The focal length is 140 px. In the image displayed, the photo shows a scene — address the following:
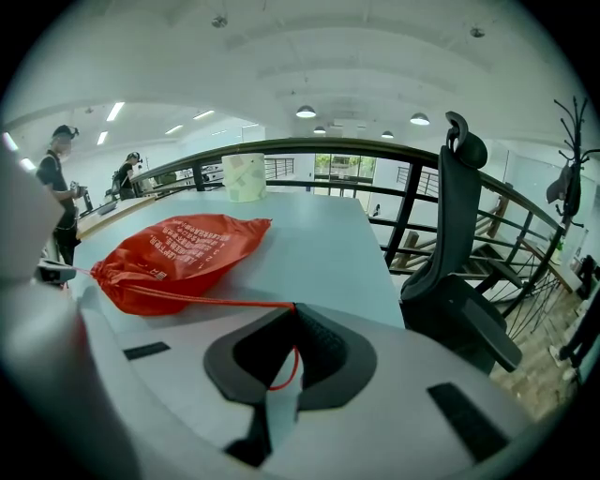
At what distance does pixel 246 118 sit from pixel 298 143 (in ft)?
13.23

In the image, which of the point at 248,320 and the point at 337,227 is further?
the point at 337,227

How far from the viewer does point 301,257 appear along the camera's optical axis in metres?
0.24

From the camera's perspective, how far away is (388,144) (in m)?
0.52

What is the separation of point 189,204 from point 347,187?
77.3 cm

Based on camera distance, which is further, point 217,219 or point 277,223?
point 277,223

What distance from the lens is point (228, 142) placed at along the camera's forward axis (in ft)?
14.77

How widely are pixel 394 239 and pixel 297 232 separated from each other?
2.325 ft

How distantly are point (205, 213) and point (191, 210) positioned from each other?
0.10 m

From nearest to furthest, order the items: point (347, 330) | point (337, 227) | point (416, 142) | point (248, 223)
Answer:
point (347, 330)
point (248, 223)
point (337, 227)
point (416, 142)

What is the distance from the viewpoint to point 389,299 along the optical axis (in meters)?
0.16

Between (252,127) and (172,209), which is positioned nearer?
(172,209)

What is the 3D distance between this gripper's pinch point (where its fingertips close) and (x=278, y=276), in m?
0.10

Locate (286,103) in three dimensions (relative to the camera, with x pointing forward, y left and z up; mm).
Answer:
(3811, 394, 4533)

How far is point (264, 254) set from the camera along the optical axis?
24.8cm

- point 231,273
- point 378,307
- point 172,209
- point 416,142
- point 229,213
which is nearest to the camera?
point 378,307

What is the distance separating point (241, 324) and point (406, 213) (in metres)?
0.87

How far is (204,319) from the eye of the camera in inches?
5.38

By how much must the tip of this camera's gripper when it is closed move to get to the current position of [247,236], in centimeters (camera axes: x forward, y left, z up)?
(13.7, 8.2, 5.0)

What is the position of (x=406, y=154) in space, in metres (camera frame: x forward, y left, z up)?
(0.509, -0.508, 0.377)

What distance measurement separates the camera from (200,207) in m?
0.50

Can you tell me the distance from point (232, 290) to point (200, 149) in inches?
270.03

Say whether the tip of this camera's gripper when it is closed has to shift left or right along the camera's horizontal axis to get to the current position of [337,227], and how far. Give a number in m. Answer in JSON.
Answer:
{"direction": "right", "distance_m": 0.107}

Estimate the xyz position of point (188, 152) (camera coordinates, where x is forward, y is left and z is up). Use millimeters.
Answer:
(4587, 4626, 3506)

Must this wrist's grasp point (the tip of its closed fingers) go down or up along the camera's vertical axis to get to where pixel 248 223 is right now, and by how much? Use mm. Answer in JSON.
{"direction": "up", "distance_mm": 75}

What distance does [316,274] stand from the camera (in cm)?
20.8

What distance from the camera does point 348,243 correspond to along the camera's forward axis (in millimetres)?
283
